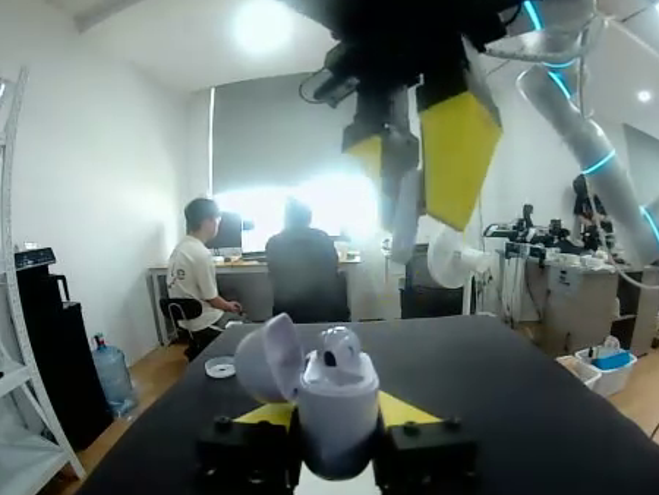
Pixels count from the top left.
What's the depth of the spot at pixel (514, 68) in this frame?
2.235m.

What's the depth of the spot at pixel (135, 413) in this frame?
1.315m.

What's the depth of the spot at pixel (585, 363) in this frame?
1.048m.

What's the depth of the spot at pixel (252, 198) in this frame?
2.839m.

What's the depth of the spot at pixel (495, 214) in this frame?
2.735m.

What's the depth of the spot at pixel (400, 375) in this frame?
0.455m.

